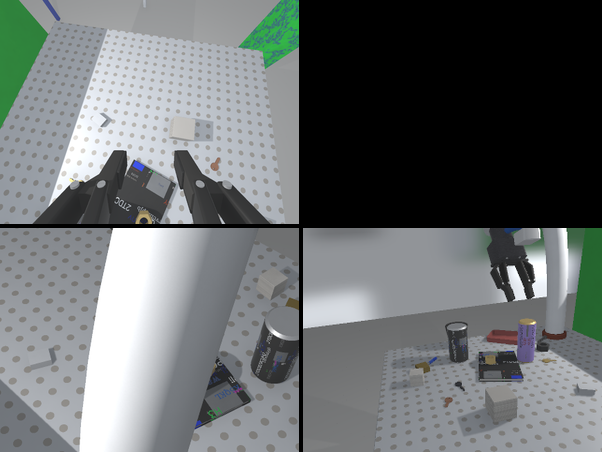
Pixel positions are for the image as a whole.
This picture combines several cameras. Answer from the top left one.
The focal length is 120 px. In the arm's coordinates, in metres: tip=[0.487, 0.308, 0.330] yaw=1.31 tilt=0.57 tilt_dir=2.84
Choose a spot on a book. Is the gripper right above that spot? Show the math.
Book: pixel (141, 195)
Where the gripper would land: (147, 150)
Offset right in the image ≈ -0.014 m
Offset up in the image ≈ -0.105 m
Image right, in the arm's axes = (cos(yaw), sin(yaw)) = (cos(1.31), sin(1.31)) = (0.258, 0.966)
Image up, in the arm's axes = (-sin(yaw), cos(yaw)) = (-0.966, 0.258)
Move = offset right × image right + offset up × image up = -0.014 × (0.258, 0.966) + (-0.105) × (-0.966, 0.258) = (0.098, -0.041) m
Goal = tip + move = (0.487, 0.308) + (0.098, -0.041) = (0.585, 0.267) m
Length of the move = √(0.098² + (-0.041)²) = 0.106 m
Lined up (within 0.02 m)? 0.106 ≥ 0.02, so no
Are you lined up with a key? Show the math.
Key: pixel (215, 164)
Where the gripper would land: (147, 150)
Offset right in the image ≈ 0.182 m
Offset up in the image ≈ -0.036 m
Image right, in the arm's axes = (cos(yaw), sin(yaw)) = (cos(1.31), sin(1.31)) = (0.258, 0.966)
Image up, in the arm's axes = (-sin(yaw), cos(yaw)) = (-0.966, 0.258)
Move = offset right × image right + offset up × image up = 0.182 × (0.258, 0.966) + (-0.036) × (-0.966, 0.258) = (0.082, 0.167) m
Goal = tip + move = (0.487, 0.308) + (0.082, 0.167) = (0.569, 0.475) m
Length of the move = √(0.082² + 0.167²) = 0.186 m
Lined up (within 0.02 m)? 0.186 ≥ 0.02, so no
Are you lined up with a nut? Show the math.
Nut: pixel (144, 214)
Where the gripper would land: (147, 150)
Offset right in the image ≈ -0.008 m
Offset up in the image ≈ -0.137 m
Image right, in the arm's axes = (cos(yaw), sin(yaw)) = (cos(1.31), sin(1.31)) = (0.258, 0.966)
Image up, in the arm's axes = (-sin(yaw), cos(yaw)) = (-0.966, 0.258)
Move = offset right × image right + offset up × image up = -0.008 × (0.258, 0.966) + (-0.137) × (-0.966, 0.258) = (0.130, -0.043) m
Goal = tip + move = (0.487, 0.308) + (0.130, -0.043) = (0.617, 0.265) m
Length of the move = √(0.130² + (-0.043)²) = 0.137 m
Lined up (within 0.02 m)? 0.137 ≥ 0.02, so no
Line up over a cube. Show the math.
Cube: pixel (182, 128)
Where the gripper would land: (147, 150)
Offset right in the image ≈ 0.085 m
Offset up in the image ≈ 0.053 m
Image right, in the arm's axes = (cos(yaw), sin(yaw)) = (cos(1.31), sin(1.31)) = (0.258, 0.966)
Image up, in the arm's axes = (-sin(yaw), cos(yaw)) = (-0.966, 0.258)
Move = offset right × image right + offset up × image up = 0.085 × (0.258, 0.966) + 0.053 × (-0.966, 0.258) = (-0.029, 0.096) m
Goal = tip + move = (0.487, 0.308) + (-0.029, 0.096) = (0.458, 0.404) m
Length of the move = √((-0.029)² + 0.096²) = 0.100 m
Already lined up (within 0.02 m)? 0.100 ≥ 0.02, so no
